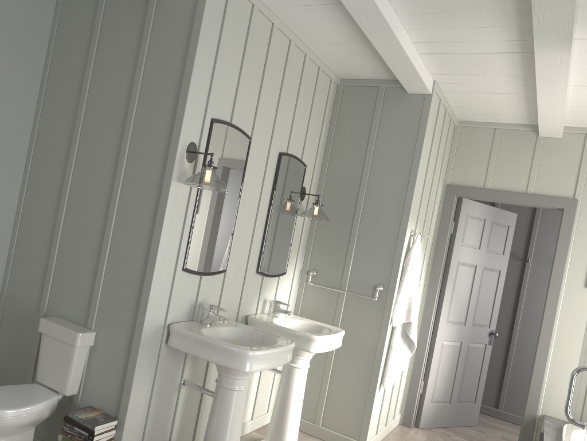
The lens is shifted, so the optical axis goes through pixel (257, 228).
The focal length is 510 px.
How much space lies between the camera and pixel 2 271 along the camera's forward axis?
3.12m

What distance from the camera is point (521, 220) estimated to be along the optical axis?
5.42 meters

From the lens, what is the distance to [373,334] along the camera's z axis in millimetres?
3745

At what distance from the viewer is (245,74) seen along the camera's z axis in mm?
2925

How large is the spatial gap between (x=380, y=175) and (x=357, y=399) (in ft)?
5.50

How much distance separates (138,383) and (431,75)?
9.25 feet

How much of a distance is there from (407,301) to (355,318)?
41 centimetres

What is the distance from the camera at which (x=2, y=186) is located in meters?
3.03

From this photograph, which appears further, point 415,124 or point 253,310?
point 415,124

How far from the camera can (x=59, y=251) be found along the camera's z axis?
9.56ft

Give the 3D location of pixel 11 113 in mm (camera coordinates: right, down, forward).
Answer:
(-1462, -677, 3003)

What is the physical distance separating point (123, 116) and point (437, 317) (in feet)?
10.7

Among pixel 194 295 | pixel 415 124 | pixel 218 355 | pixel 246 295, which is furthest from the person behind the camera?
pixel 415 124

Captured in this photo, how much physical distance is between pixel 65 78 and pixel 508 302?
481 cm

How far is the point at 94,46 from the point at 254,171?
3.88 feet

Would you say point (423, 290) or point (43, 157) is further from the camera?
point (423, 290)

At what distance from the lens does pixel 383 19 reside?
2664 millimetres

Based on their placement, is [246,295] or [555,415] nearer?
[246,295]

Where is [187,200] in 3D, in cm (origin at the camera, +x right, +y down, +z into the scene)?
(-37, -15, 268)

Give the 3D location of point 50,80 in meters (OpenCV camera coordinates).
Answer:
(-1.27, -0.91, 3.10)

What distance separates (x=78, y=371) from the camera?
8.72 feet

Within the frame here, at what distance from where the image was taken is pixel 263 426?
3.90 metres

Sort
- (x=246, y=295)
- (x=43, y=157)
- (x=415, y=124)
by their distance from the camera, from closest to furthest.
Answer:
(x=43, y=157), (x=246, y=295), (x=415, y=124)
